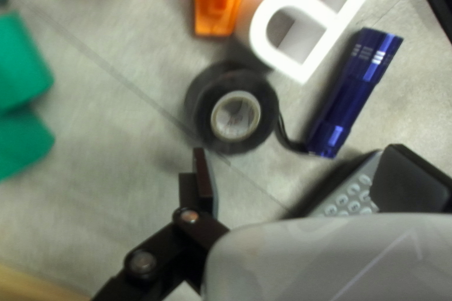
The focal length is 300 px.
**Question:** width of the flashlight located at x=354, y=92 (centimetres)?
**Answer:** 2.4

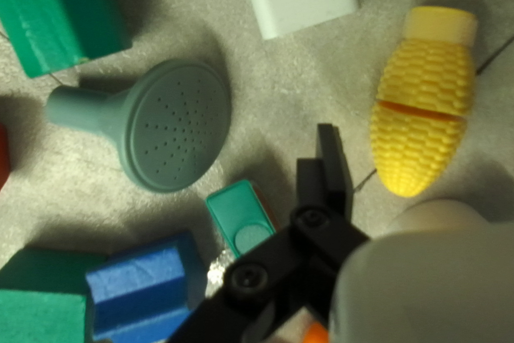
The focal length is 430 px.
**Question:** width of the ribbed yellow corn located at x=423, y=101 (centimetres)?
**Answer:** 3.6

